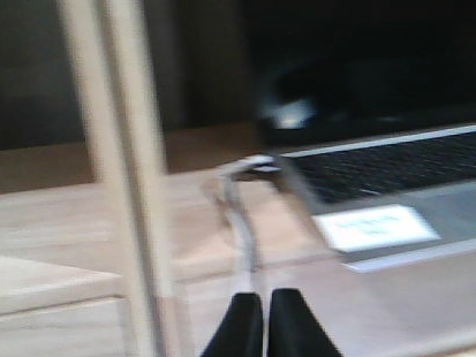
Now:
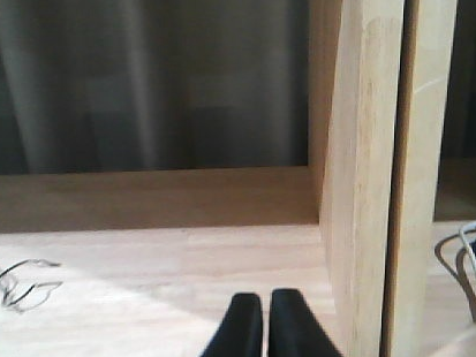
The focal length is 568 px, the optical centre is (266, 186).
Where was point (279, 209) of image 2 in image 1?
[82, 172]
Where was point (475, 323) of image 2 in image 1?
[218, 230]
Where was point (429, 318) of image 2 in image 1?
[189, 232]
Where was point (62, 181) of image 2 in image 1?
out of view
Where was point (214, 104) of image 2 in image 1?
[25, 91]
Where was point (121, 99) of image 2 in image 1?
out of view
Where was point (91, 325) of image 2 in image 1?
out of view
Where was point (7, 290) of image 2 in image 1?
out of view
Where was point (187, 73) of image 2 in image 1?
out of view
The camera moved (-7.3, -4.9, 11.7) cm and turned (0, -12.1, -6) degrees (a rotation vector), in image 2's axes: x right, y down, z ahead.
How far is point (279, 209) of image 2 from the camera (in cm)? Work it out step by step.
Same point in image 1: (82, 172)
Lens distortion: small
With the camera's turn undone = (82, 172) rotated by (0, 12.1, 6) degrees = (210, 160)
Shift in x = 210 − 279 = -69 px
Pixels from centre = 210 − 266 = -56 px
Depth = (focal length × move right − pixels from centre × move ahead) / shift = (568 × (-7.3) − (-56) × 11.7) / (-69) = (-4146.4 − (-655.2)) / (-69) = -3491.2 / (-69) = 50.6 cm
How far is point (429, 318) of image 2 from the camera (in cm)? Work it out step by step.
Same point in image 1: (189, 232)
Lens distortion: small
With the camera's turn undone = (189, 232) rotated by (0, 12.1, 6) degrees = (305, 230)
Shift in x = 305 − 429 = -124 px
Pixels from centre = 305 − 266 = 39 px
Depth = (focal length × move right − pixels from centre × move ahead) / shift = (568 × (-7.3) − 39 × 11.7) / (-124) = (-4146.4 − 456.3) / (-124) = -4602.7 / (-124) = 37.1 cm
